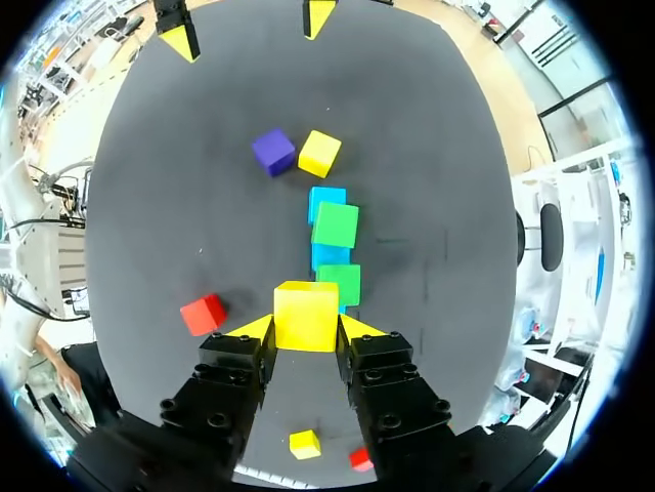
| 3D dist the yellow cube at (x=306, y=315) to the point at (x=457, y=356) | 10.7 in |
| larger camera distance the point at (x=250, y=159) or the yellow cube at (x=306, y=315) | the point at (x=250, y=159) |
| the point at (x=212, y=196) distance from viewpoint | 8.0 in |
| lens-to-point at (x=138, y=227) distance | 7.5 in |
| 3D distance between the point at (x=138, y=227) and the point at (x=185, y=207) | 2.8 in |
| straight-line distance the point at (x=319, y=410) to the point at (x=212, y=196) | 10.8 in |
